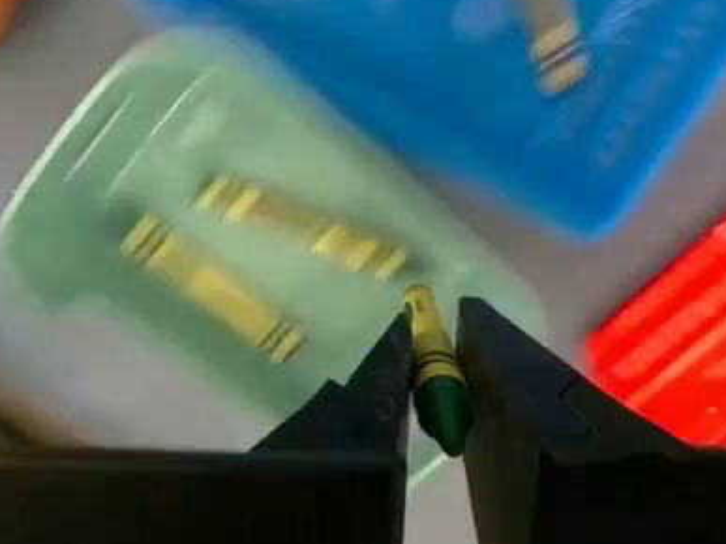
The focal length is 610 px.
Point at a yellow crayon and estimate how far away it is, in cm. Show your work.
Location: (151, 246)
Edge pixels: (132, 229), (290, 353)
Span in the image = √((290 - 132)² + (353 - 229)²) = 201 px
Real span ≈ 7.9 cm
Depth = focal length × real span / span in the image = 610 × 7.9 / 201 = 24.0 cm
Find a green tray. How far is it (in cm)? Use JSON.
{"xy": [192, 113], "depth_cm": 21.7}
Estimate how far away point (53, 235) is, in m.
0.196
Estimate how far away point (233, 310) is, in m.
0.240
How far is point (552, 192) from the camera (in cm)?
19.6
